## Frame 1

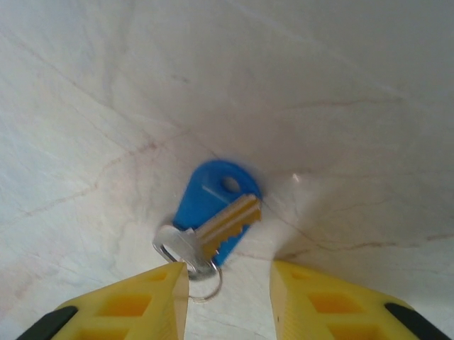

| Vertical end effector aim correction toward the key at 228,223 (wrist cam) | up |
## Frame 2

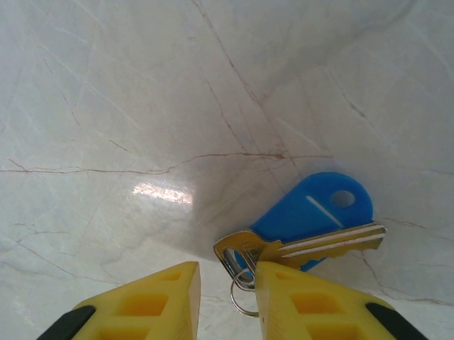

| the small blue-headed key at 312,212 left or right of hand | right |
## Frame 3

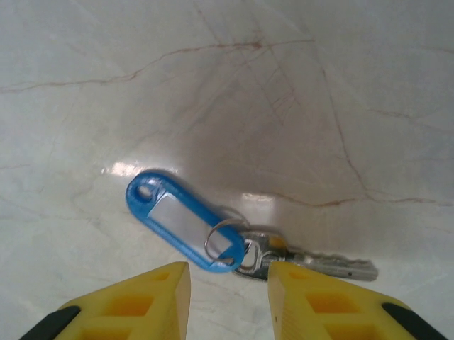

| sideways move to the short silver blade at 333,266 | 38 mm to the right |
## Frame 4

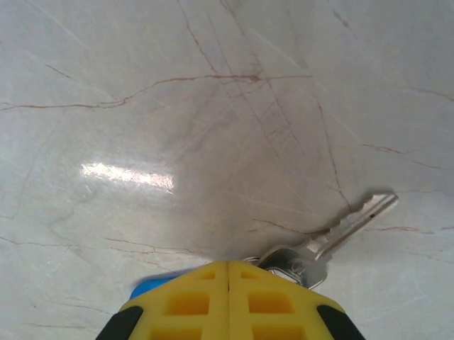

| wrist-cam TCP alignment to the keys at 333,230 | 34 mm to the right and 15 mm up |
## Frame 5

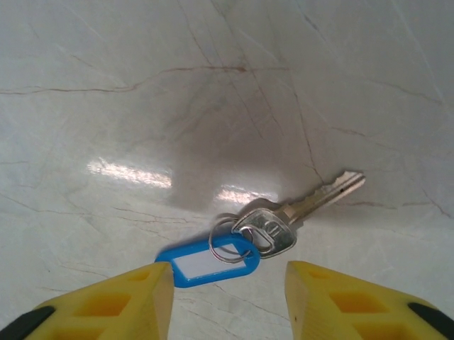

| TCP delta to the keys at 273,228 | 17 mm to the right, 6 mm up and 18 mm forward |
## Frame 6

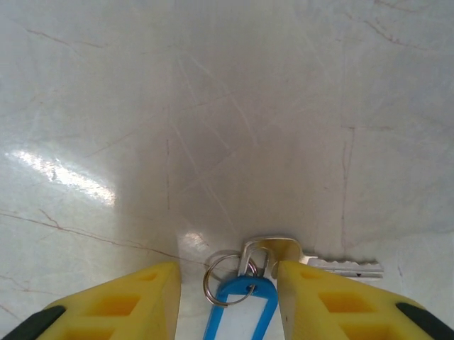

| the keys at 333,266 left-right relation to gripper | right |
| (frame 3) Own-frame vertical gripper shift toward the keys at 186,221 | up |
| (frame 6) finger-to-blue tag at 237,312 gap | 20 mm |
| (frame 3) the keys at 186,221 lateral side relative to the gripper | left |
